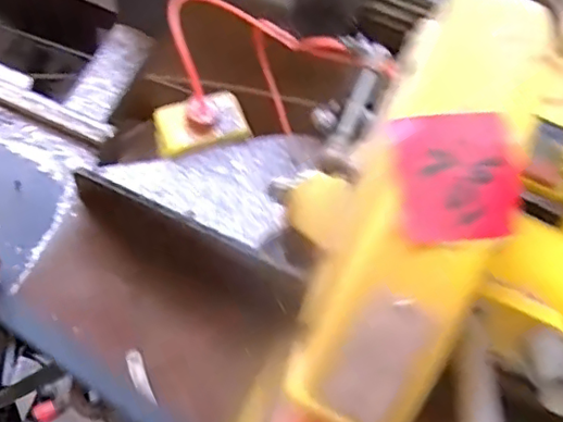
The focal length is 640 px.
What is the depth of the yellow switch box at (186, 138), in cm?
74.2
